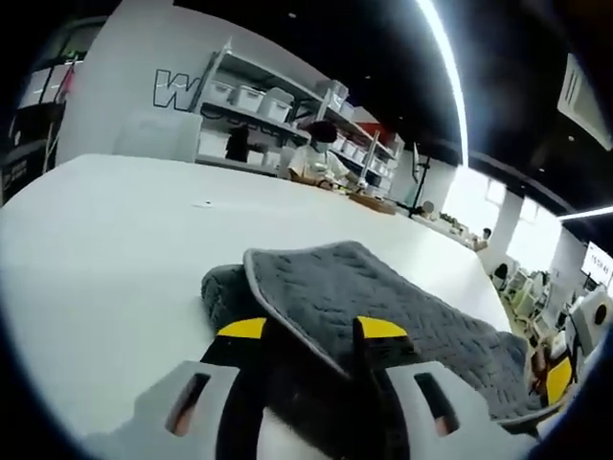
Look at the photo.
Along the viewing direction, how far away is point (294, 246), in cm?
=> 30.5 centimeters
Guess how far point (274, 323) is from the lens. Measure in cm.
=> 10.8 centimeters
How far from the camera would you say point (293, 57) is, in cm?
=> 229.8 centimeters
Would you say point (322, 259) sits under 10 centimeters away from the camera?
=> no
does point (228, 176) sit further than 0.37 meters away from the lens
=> yes
